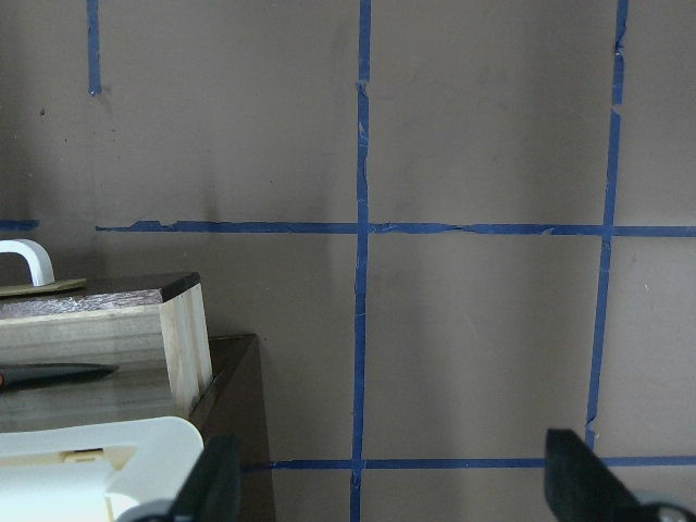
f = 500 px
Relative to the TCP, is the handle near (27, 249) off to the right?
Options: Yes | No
No

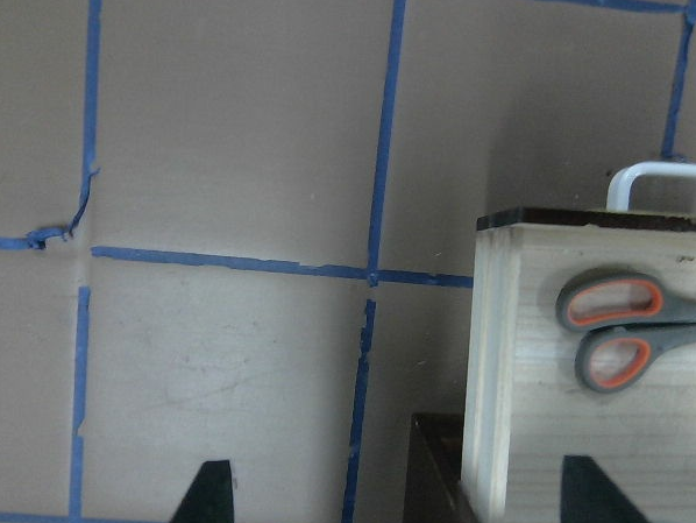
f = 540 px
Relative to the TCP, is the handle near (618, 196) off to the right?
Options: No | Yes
Yes

